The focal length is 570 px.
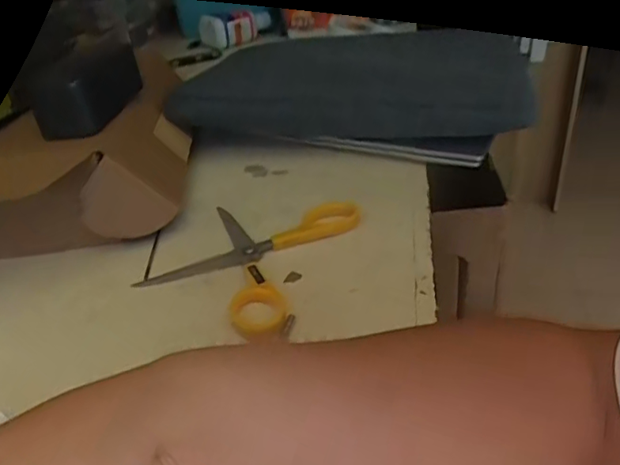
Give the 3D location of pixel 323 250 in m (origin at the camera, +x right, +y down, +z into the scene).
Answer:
(0.011, 0.014, 0.454)

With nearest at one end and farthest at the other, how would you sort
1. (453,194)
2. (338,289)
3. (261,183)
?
(338,289) → (261,183) → (453,194)

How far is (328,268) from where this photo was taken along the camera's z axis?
17.03 inches

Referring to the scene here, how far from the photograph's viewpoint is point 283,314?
0.395 m

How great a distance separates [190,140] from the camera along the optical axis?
1.940 feet

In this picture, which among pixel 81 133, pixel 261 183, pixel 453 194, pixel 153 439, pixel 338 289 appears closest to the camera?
pixel 153 439

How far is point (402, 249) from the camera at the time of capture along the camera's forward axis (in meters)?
0.452

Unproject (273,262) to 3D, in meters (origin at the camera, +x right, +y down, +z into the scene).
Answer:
(-0.028, 0.023, 0.440)

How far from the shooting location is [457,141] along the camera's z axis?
52.8 centimetres

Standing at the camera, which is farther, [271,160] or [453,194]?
[453,194]

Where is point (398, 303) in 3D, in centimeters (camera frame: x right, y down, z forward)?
(6.4, 5.1, 41.3)

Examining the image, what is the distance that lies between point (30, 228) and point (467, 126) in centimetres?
37.9

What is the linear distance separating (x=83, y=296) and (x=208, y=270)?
0.095 metres

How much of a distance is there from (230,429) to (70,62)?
0.351 metres

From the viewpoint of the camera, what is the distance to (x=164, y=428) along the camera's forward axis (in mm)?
200

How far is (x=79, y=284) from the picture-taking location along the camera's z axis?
1.450 ft

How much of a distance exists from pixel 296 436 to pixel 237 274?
0.225 meters

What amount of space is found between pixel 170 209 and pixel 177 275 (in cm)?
6.6

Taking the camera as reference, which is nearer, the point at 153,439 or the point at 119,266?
the point at 153,439

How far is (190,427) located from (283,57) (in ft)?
1.264

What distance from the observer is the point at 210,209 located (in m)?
0.524

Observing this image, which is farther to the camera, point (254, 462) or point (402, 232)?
point (402, 232)

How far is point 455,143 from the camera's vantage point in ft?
1.734
